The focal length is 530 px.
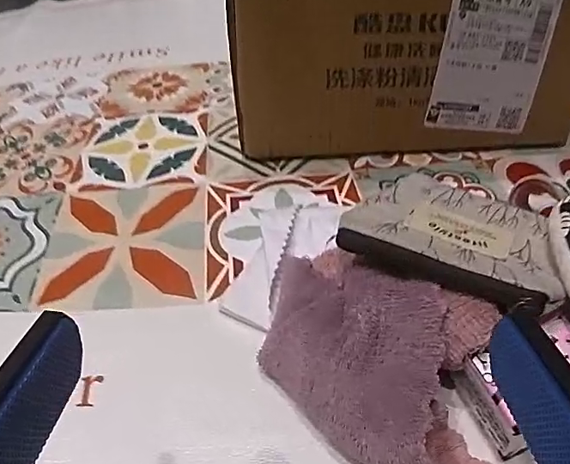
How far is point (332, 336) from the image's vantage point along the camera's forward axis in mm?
195

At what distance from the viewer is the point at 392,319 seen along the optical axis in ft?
0.638

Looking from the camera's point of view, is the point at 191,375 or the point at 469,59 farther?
the point at 469,59

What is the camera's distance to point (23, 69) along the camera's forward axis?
0.478 metres

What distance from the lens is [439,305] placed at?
193 mm

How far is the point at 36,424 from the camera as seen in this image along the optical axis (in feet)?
0.294

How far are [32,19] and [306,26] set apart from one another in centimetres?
51.9

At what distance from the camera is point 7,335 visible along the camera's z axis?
0.228 metres

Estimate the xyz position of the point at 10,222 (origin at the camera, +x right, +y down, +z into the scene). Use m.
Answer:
(-0.167, -0.002, 0.291)

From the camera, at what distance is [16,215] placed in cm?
29.8

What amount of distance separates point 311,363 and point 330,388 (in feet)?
0.042

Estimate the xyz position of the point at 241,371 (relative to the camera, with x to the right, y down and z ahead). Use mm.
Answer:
(-18, 59, 217)

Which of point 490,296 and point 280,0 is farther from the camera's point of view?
point 280,0

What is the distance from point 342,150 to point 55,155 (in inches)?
7.91

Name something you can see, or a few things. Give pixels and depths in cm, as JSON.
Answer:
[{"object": "mauve fuzzy cloth", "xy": [360, 368], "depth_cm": 18.5}, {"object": "open cardboard box", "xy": [412, 32], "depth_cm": 27.6}, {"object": "white cloth", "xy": [283, 247], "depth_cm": 24.8}, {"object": "grey notebook", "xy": [446, 247], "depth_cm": 21.0}]

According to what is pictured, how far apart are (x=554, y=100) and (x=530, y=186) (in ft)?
0.208

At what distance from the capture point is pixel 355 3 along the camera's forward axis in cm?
26.4

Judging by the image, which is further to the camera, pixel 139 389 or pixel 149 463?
pixel 139 389
